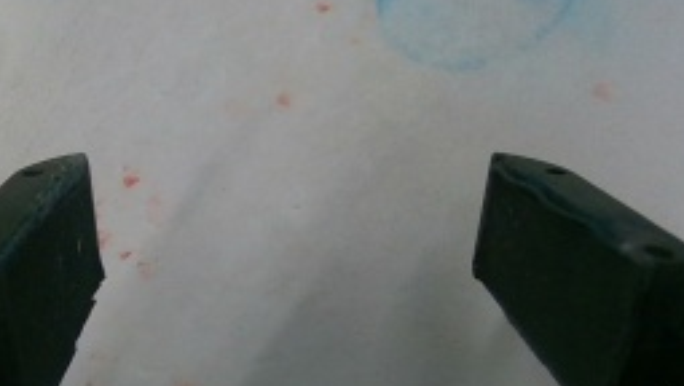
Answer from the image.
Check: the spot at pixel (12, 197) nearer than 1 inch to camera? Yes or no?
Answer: no
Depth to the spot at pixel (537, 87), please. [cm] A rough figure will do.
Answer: about 14 centimetres
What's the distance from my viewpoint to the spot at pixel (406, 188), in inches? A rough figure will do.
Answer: about 5 inches
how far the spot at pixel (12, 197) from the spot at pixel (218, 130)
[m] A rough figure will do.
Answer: about 0.07 metres
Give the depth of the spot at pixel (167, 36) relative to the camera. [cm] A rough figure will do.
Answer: about 17 centimetres
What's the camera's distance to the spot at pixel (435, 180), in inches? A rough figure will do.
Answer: about 5 inches
